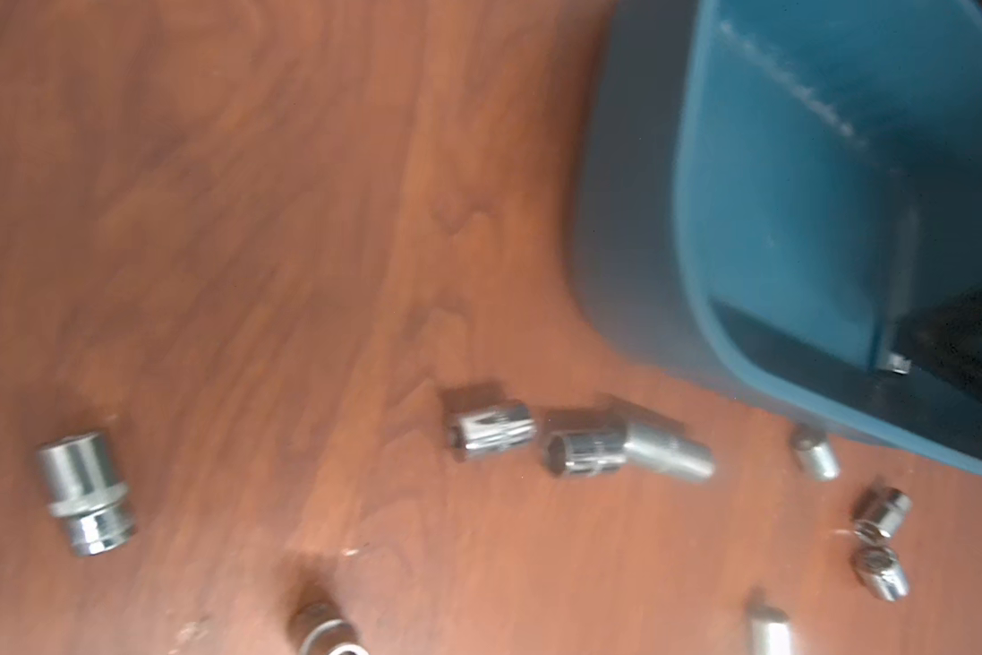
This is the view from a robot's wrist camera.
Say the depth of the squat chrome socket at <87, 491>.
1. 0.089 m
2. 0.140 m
2
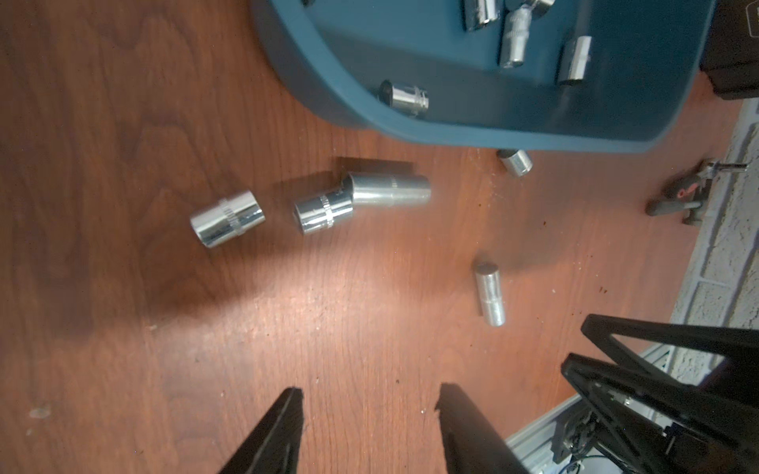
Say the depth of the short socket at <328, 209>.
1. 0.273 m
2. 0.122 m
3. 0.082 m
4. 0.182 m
2
